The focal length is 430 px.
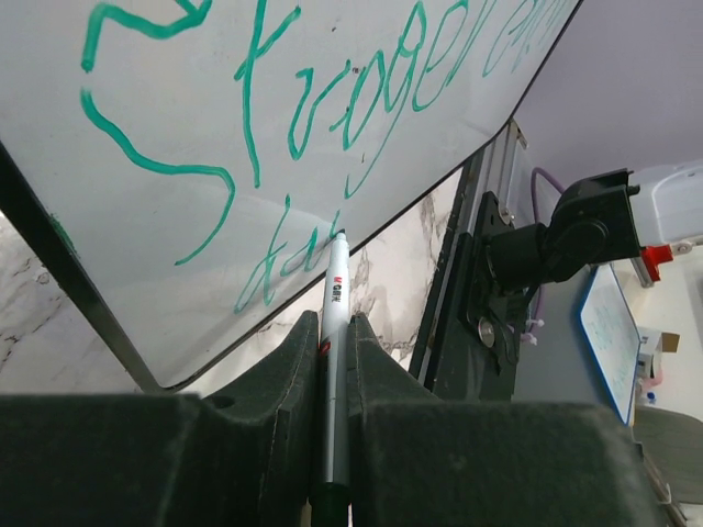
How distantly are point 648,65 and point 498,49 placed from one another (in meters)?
0.490

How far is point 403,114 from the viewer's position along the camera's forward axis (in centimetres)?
16.8

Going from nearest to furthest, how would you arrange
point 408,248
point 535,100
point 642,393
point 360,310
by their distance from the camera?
1. point 360,310
2. point 408,248
3. point 535,100
4. point 642,393

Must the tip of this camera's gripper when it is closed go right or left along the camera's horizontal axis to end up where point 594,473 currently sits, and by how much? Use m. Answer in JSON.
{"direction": "right", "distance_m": 0.024}

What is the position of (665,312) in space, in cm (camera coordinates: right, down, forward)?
(175.2, 24.6, 240.1)

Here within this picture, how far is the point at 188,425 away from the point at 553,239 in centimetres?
40.8

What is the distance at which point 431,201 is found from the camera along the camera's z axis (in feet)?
1.349

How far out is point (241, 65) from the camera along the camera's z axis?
0.289 feet

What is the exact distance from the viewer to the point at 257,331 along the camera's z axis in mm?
213

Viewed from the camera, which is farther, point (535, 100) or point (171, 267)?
point (535, 100)

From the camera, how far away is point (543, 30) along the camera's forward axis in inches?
9.19

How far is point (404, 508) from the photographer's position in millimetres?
29

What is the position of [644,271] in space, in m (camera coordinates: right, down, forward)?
(0.886, 0.009, 1.302)

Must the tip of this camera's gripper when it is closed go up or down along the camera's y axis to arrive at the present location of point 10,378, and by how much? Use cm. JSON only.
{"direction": "down", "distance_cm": 1.9}

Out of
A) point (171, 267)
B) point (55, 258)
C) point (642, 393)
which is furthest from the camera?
point (642, 393)

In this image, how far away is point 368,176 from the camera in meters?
0.183

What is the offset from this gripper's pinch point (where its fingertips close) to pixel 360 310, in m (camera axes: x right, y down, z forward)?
(0.011, 0.010, 0.146)

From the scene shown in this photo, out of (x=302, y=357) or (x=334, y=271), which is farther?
(x=334, y=271)

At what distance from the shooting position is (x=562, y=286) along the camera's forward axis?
2.170 ft

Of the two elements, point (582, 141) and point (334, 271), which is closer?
point (334, 271)

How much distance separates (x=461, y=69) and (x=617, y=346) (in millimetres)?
771

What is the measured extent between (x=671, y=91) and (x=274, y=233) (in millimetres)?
639

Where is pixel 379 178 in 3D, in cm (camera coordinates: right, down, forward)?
(1.1, -4.1, 19.6)

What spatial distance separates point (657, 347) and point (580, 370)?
1956 mm

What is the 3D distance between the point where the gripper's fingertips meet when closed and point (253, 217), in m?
0.045

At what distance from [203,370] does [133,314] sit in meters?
0.079

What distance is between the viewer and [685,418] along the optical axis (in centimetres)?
188.3
